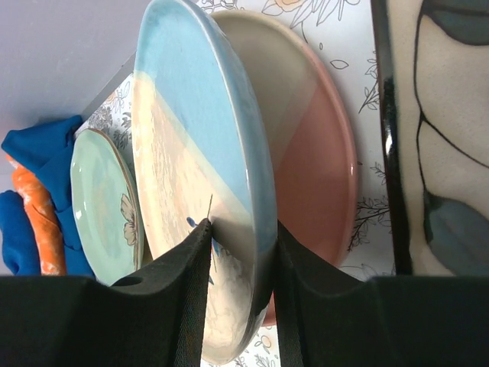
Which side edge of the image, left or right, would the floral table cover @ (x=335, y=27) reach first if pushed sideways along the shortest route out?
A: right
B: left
A: right
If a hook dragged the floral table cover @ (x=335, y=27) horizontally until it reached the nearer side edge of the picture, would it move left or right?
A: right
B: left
A: right
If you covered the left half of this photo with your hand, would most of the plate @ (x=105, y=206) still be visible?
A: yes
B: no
B: no
